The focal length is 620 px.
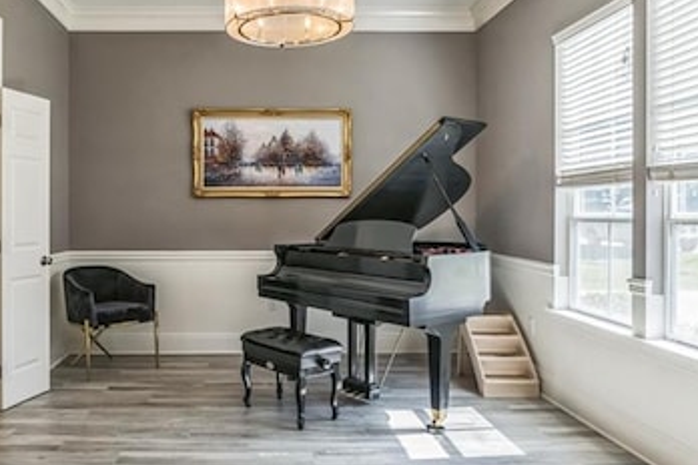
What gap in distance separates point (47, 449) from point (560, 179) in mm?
3520

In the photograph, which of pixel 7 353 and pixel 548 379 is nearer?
pixel 7 353

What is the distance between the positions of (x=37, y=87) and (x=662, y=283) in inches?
169

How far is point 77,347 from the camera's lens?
519 cm

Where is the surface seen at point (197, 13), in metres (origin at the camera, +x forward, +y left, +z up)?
(5.27, 1.31, 1.88)

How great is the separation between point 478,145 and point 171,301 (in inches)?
120

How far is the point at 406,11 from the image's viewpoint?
5543mm

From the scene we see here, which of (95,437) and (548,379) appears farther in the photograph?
(548,379)

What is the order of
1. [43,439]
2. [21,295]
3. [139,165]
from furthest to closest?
1. [139,165]
2. [21,295]
3. [43,439]

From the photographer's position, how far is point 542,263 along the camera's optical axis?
4507mm

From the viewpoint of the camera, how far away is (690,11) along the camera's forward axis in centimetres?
313

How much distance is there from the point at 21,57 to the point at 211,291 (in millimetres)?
2445

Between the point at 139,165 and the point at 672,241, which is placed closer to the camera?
the point at 672,241

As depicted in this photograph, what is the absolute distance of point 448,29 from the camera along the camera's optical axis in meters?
5.71

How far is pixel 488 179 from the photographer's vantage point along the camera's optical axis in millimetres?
5504

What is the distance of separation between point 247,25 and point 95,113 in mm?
2448

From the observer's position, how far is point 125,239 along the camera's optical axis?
17.5ft

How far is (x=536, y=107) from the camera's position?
466 cm

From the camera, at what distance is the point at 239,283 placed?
5.49 m

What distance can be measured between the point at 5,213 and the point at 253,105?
7.98 ft

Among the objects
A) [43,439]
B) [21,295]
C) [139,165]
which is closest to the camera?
[43,439]

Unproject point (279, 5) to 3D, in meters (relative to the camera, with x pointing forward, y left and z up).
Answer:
(3.06, 0.35, 1.11)

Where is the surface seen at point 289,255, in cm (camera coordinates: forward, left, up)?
(442, 44, -17)
